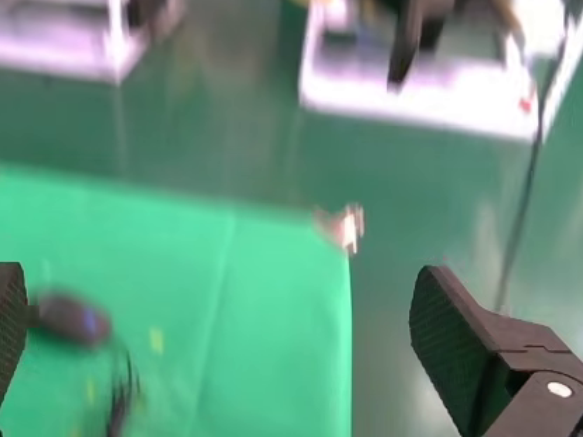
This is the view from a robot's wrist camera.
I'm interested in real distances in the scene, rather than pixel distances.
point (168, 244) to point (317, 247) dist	7 in
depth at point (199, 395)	23 in
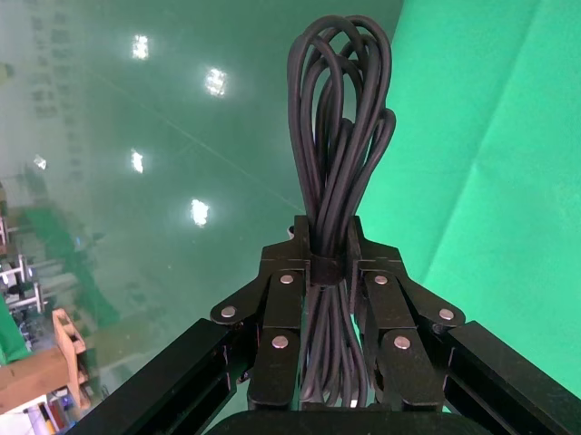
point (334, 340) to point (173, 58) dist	23 in
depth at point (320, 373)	6 in
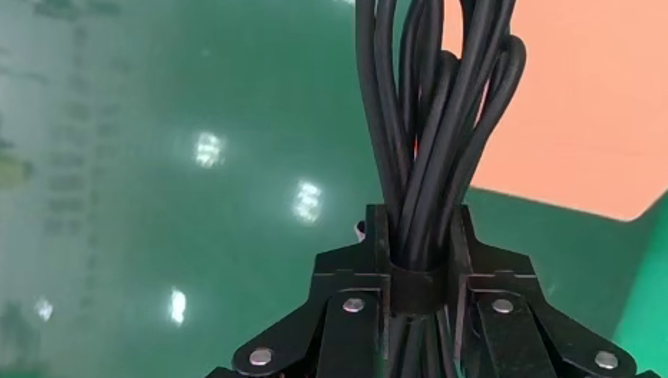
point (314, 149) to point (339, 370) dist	24 in
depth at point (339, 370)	4 in
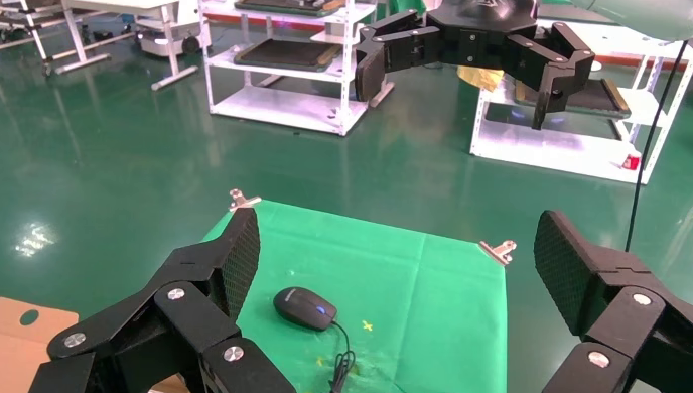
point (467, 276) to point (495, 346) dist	6 in
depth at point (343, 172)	86 in
